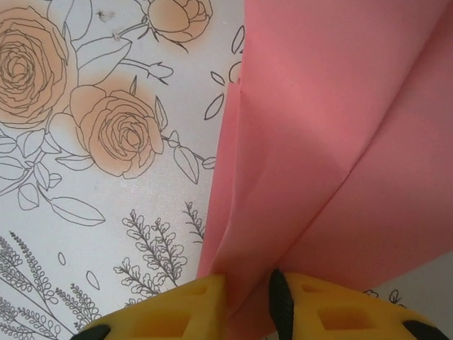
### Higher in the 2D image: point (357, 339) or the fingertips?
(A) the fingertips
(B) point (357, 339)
A

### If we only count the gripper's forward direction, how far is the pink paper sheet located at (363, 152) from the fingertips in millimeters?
6 mm.

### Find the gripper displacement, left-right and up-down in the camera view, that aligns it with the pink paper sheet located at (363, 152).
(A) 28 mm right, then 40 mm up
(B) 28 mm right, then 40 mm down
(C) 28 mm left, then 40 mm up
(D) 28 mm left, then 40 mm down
A

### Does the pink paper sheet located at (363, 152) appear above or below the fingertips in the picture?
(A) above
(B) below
A

